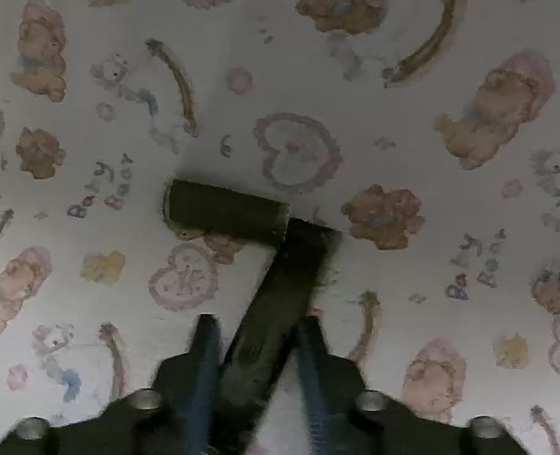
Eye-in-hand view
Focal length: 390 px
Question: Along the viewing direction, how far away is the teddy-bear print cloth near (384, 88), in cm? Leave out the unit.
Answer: 11.1

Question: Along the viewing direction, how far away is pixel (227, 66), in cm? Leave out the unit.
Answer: 11.8

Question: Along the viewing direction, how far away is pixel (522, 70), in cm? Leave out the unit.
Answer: 9.0

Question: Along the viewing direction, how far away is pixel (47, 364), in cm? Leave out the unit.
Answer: 11.5

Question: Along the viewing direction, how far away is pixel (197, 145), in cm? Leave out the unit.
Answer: 14.5

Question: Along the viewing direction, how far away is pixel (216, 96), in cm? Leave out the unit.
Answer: 12.8

